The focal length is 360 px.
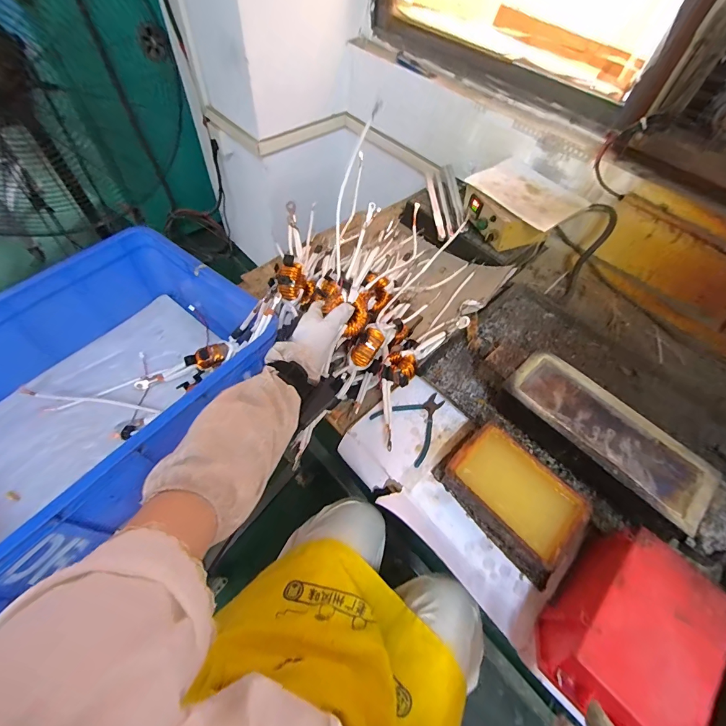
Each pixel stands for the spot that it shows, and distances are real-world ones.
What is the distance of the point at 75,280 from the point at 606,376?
1.127 metres

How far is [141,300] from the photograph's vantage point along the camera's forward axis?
863 mm

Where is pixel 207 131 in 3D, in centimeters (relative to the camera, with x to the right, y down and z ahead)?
(-62.5, -93.1, 144.2)

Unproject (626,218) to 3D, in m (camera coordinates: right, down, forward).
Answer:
(0.644, -0.353, 0.877)

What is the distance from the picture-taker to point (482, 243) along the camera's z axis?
0.940m

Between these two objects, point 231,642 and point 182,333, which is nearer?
point 231,642

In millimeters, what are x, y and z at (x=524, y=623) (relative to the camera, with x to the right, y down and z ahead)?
(237, 383, 528)

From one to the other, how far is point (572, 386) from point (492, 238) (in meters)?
0.435

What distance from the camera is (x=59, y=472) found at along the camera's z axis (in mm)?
656

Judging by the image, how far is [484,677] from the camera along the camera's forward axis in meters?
1.193

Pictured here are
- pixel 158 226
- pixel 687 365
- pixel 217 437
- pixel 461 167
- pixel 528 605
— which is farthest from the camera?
pixel 158 226

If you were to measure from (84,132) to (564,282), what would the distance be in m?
2.034

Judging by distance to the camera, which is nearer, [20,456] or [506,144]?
[20,456]

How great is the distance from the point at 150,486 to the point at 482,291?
756mm

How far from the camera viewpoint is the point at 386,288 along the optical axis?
0.741 metres

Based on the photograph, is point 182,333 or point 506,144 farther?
point 506,144

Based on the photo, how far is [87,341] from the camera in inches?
31.92

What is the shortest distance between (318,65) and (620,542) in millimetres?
1495

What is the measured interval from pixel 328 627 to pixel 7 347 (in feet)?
2.525

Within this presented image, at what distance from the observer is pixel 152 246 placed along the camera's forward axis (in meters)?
0.805

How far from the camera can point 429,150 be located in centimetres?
115.0

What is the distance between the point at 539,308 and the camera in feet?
2.910

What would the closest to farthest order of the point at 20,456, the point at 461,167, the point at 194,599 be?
the point at 194,599 → the point at 20,456 → the point at 461,167
